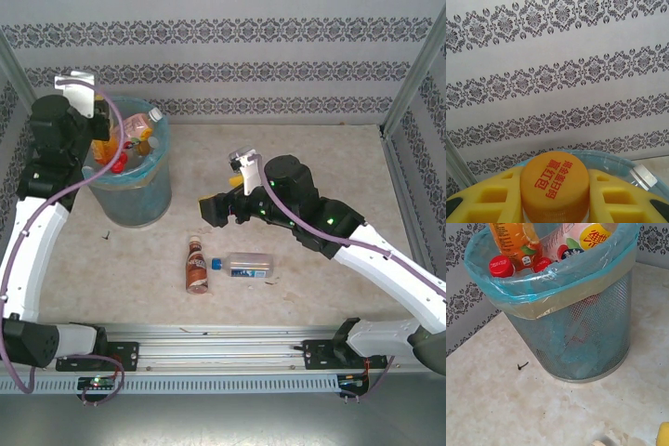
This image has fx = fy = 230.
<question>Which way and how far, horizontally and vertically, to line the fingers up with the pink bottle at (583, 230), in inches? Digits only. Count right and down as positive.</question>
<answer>[+2.2, -3.1]</answer>
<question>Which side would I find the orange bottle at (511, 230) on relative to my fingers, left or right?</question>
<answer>left</answer>
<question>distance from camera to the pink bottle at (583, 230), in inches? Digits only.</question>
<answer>11.9</answer>
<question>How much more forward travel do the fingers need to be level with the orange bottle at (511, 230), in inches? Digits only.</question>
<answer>10.2</answer>
